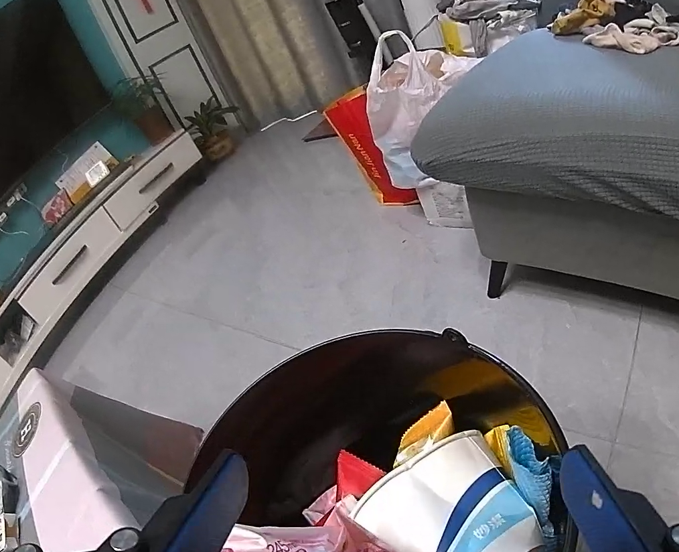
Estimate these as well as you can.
Question: At what distance from the camera does the yellow snack bag at column 434, row 424 appear, in centimetres? Digits only.
Answer: 26.6

Question: From this vantage point, how far off is the white paper cup at column 448, row 514, in centimetres? Digits only.
Answer: 17.1

Question: When you look at this photo, can you tell me which of the two, the white plastic bag at column 408, row 92 or the blue crumpled scrap at column 532, row 467, is positioned farther away from the camera that took it?
Answer: white plastic bag

Question: The surface at column 292, row 408 vs the surface at column 187, row 152: is the first one farther from the camera? (Y/N)
Answer: N

Question: How far away does the surface at column 123, row 104 sit from the point where this was shot, in centimetres? Digits only.
Answer: 193.9

Question: the camera and the surface at column 258, row 342 more than 64 cm apart? (Y/N)
Answer: Y

Question: what depth is the surface at column 576, row 430 at
[centimetres] Digits only.
Answer: 51.2

